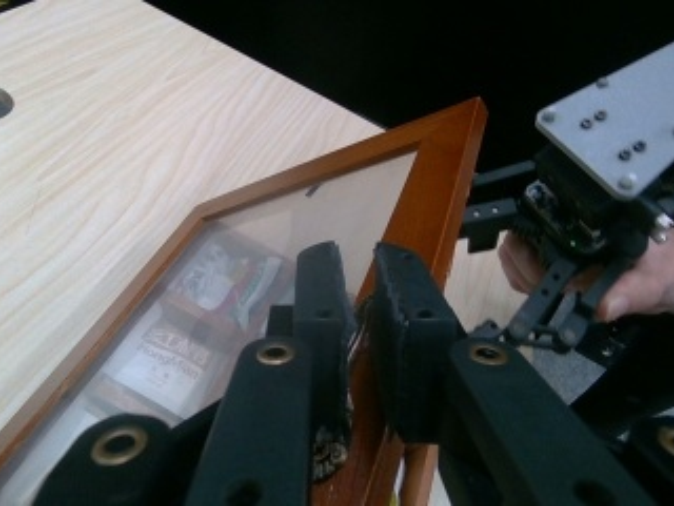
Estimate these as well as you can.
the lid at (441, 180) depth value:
6.6 in
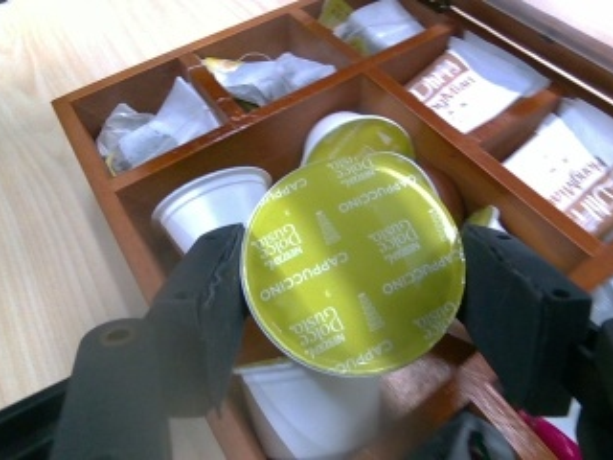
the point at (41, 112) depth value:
10.4 in
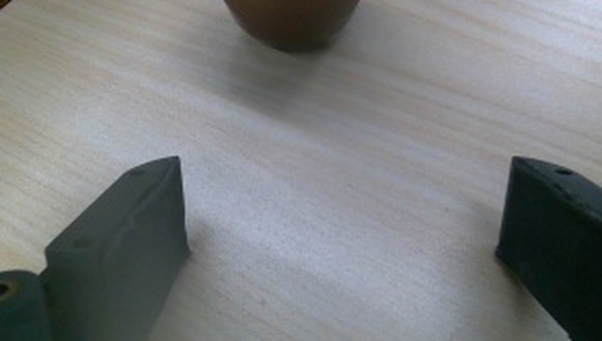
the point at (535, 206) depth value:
3.1 in
